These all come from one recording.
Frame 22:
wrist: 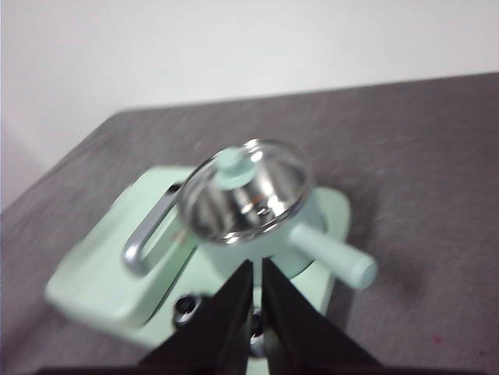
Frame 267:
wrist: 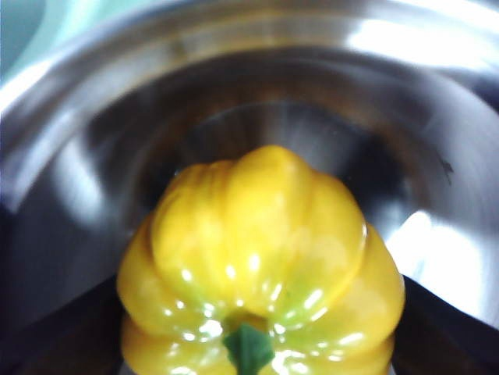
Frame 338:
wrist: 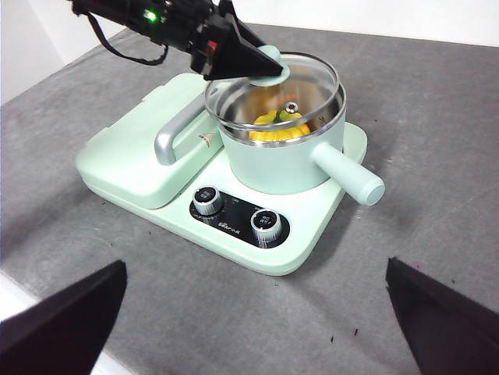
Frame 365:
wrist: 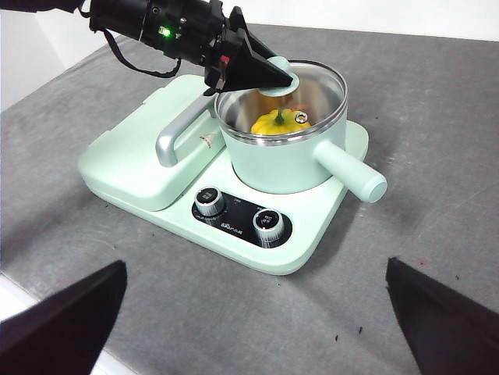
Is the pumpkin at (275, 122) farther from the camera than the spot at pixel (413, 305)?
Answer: yep
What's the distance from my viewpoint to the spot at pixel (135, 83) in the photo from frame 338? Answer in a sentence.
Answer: The spot at pixel (135, 83) in the photo from frame 338 sits 78.7 centimeters from the camera.
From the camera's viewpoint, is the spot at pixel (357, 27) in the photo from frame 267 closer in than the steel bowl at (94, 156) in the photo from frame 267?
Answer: yep
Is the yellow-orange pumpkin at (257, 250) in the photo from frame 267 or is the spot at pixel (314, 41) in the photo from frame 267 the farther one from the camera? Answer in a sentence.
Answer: Depth comparison of the yellow-orange pumpkin at (257, 250) in the photo from frame 267 and the spot at pixel (314, 41) in the photo from frame 267: the farther is the spot at pixel (314, 41) in the photo from frame 267.
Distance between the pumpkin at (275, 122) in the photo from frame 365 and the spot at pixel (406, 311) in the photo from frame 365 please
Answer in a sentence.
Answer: The direct distance between the pumpkin at (275, 122) in the photo from frame 365 and the spot at pixel (406, 311) in the photo from frame 365 works out to 35.1 centimeters.
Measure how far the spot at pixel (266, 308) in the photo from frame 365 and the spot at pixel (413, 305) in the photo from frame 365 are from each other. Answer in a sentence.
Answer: The 3D distance between the spot at pixel (266, 308) in the photo from frame 365 and the spot at pixel (413, 305) in the photo from frame 365 comes to 31.1 centimeters.
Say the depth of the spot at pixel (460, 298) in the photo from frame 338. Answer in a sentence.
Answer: From the lens, the spot at pixel (460, 298) in the photo from frame 338 is about 9.2 centimeters away.
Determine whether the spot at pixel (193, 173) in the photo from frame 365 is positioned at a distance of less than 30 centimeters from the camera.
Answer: nope
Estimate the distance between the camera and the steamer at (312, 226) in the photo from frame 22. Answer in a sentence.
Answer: The camera is separated from the steamer at (312, 226) in the photo from frame 22 by 36.9 centimeters.
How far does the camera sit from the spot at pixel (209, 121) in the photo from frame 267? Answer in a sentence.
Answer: The camera sees the spot at pixel (209, 121) in the photo from frame 267 at a depth of 12.3 centimeters.
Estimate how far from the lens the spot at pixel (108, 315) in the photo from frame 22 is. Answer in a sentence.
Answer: Measured from the camera, the spot at pixel (108, 315) in the photo from frame 22 is 39.3 centimeters away.
